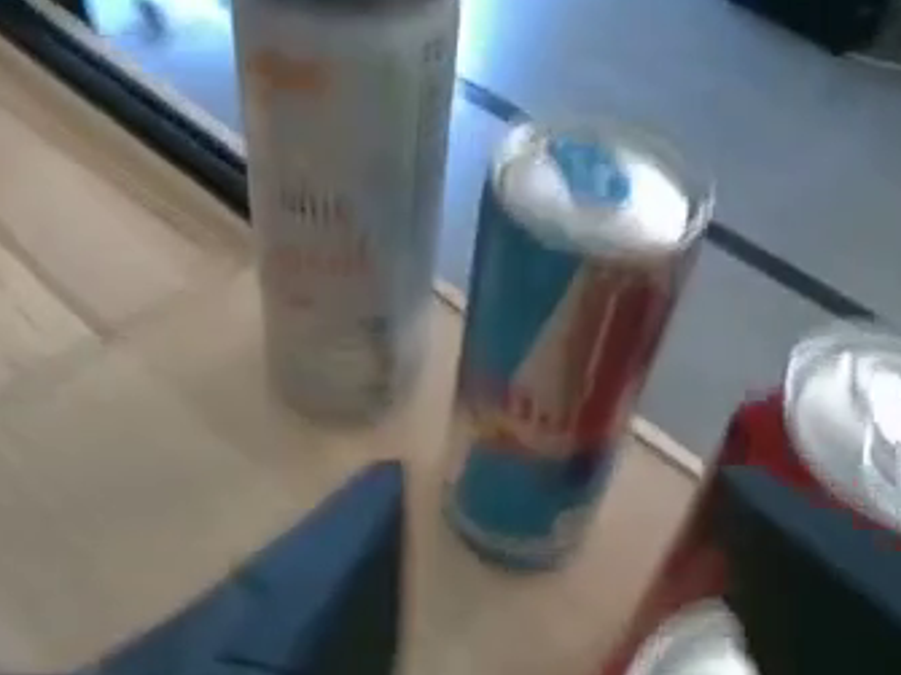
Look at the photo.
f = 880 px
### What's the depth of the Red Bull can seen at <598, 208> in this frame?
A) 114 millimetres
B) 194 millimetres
B

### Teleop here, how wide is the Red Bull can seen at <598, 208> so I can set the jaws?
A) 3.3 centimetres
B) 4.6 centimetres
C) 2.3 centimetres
B

